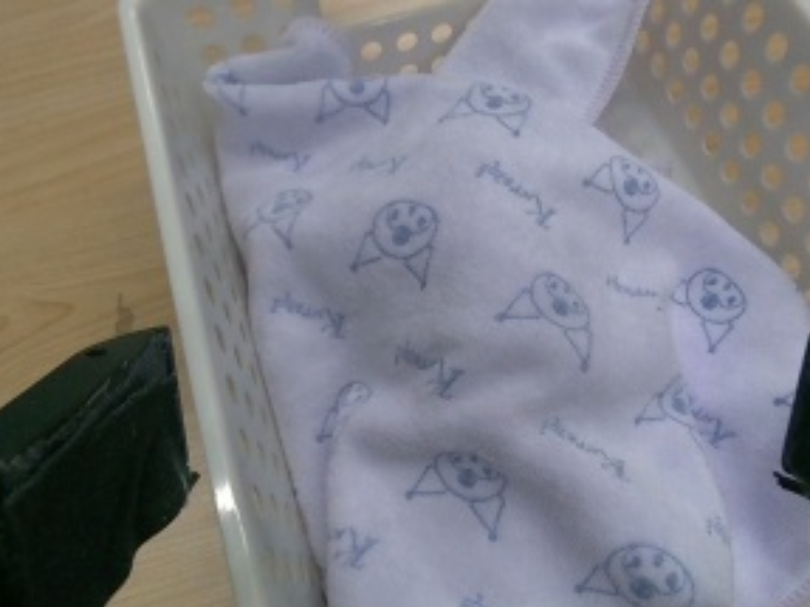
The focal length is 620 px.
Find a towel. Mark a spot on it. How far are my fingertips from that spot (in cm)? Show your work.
Where the fingertips would meet: at (473, 379), depth ≈ 11.4 cm
Towel: at (532, 331), depth ≈ 16.3 cm
Forward = object depth - fingertip depth = 16.3 - 11.4 = 4.9 cm
Right of the fingertips ≈ 2.0 cm
Down from the fingertips ≈ -0.9 cm
Straight-line distance = √(forward² + right² + down²) = √(4.9² + 2.0² + (-0.9)²) = 5.4 cm
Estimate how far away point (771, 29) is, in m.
0.205
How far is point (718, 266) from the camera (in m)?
0.209
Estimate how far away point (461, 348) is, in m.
0.165
